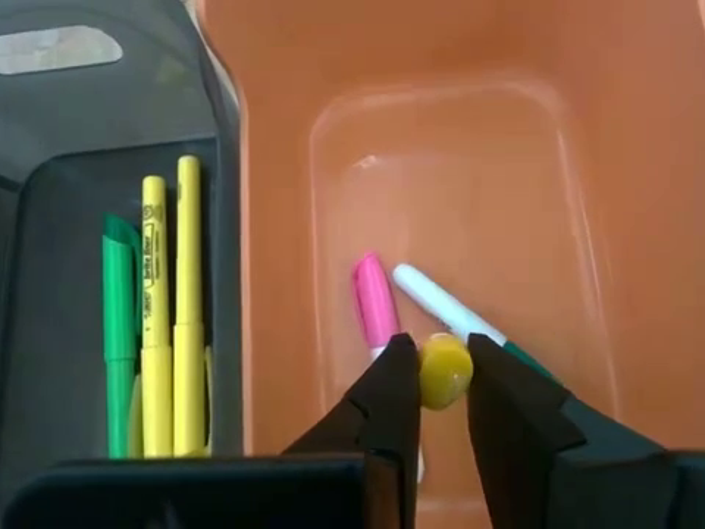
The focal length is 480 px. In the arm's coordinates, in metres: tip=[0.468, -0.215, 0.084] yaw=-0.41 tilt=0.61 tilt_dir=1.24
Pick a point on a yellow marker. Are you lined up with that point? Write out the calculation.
Yellow marker: pixel (445, 369)
Spot straight below the gripper: (435, 352)
Gap right in the picture ≈ 0.001 m
Gap up in the picture ≈ -0.005 m
Picture right, in the arm's axes = (cos(yaw), sin(yaw)) = (cos(-0.41), sin(-0.41)) = (0.917, -0.399)
Picture up, in the arm's axes = (-sin(yaw), cos(yaw)) = (0.399, 0.917)
Move = gap right × picture right + gap up × picture up = 0.001 × (0.917, -0.399) + (-0.005) × (0.399, 0.917) = (-0.001, -0.005) m
Target = tip + move = (0.468, -0.215) + (-0.001, -0.005) = (0.467, -0.220) m
Distance to move = √((-0.001)² + (-0.005)²) = 0.005 m
Lined up (within 0.02 m)? 0.005 < 0.02, so yes
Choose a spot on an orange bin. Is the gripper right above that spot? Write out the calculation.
Orange bin: pixel (652, 222)
Spot straight below the gripper: (435, 352)
Gap right in the picture ≈ 0.073 m
Gap up in the picture ≈ 0.045 m
Picture right, in the arm's axes = (cos(yaw), sin(yaw)) = (cos(-0.41), sin(-0.41)) = (0.917, -0.399)
Picture up, in the arm's axes = (-sin(yaw), cos(yaw)) = (0.399, 0.917)
Move = gap right × picture right + gap up × picture up = 0.073 × (0.917, -0.399) + 0.045 × (0.399, 0.917) = (0.085, 0.012) m
Target = tip + move = (0.468, -0.215) + (0.085, 0.012) = (0.553, -0.203) m
Distance to move = √(0.085² + 0.012²) = 0.086 m
Lined up (within 0.02 m)? 0.086 ≥ 0.02, so no
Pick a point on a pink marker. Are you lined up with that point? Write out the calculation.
Pink marker: pixel (375, 300)
Spot straight below the gripper: (435, 352)
Gap right in the picture ≈ -0.022 m
Gap up in the picture ≈ 0.028 m
Picture right, in the arm's axes = (cos(yaw), sin(yaw)) = (cos(-0.41), sin(-0.41)) = (0.917, -0.399)
Picture up, in the arm's axes = (-sin(yaw), cos(yaw)) = (0.399, 0.917)
Move = gap right × picture right + gap up × picture up = -0.022 × (0.917, -0.399) + 0.028 × (0.399, 0.917) = (-0.009, 0.034) m
Target = tip + move = (0.468, -0.215) + (-0.009, 0.034) = (0.459, -0.181) m
Distance to move = √((-0.009)² + 0.034²) = 0.035 m
Lined up (within 0.02 m)? 0.035 ≥ 0.02, so no
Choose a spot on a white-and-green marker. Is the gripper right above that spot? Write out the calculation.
White-and-green marker: pixel (450, 312)
Spot straight below the gripper: (435, 352)
Gap right in the picture ≈ 0.008 m
Gap up in the picture ≈ 0.022 m
Picture right, in the arm's axes = (cos(yaw), sin(yaw)) = (cos(-0.41), sin(-0.41)) = (0.917, -0.399)
Picture up, in the arm's axes = (-sin(yaw), cos(yaw)) = (0.399, 0.917)
Move = gap right × picture right + gap up × picture up = 0.008 × (0.917, -0.399) + 0.022 × (0.399, 0.917) = (0.016, 0.017) m
Target = tip + move = (0.468, -0.215) + (0.016, 0.017) = (0.484, -0.198) m
Distance to move = √(0.016² + 0.017²) = 0.023 m
Lined up (within 0.02 m)? 0.023 ≥ 0.02, so no
